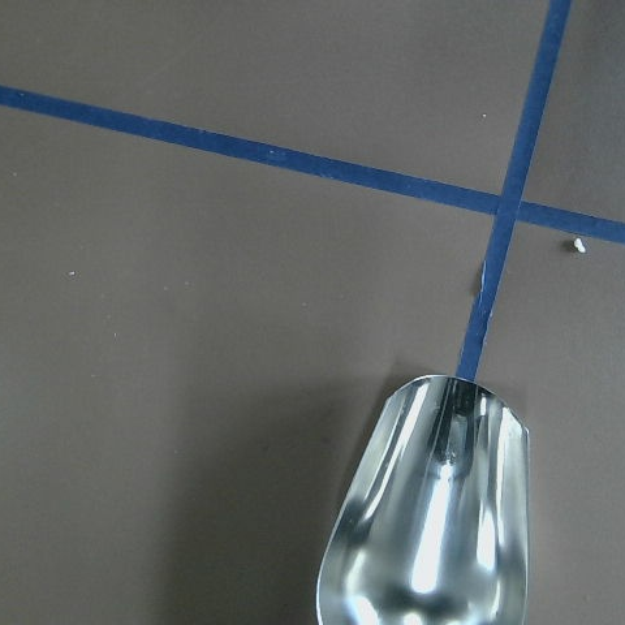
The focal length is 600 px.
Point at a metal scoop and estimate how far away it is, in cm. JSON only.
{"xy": [427, 547], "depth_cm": 29.3}
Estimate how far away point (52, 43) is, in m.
0.315
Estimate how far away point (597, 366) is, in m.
0.305
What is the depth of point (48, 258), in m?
0.324
